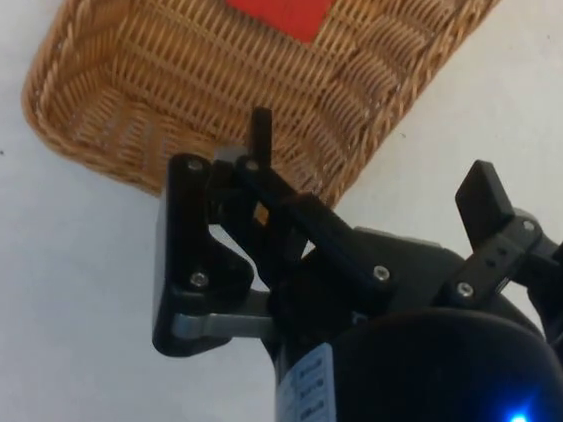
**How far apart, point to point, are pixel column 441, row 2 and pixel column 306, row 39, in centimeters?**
Approximately 8.0 cm.

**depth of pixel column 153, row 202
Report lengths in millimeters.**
Approximately 451 mm.

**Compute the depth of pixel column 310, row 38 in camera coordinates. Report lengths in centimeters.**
Approximately 31.7 cm.

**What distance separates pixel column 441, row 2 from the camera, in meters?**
Approximately 0.335 m.

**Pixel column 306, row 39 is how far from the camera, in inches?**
Approximately 12.5 in.

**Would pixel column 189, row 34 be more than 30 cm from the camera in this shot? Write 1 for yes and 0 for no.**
1

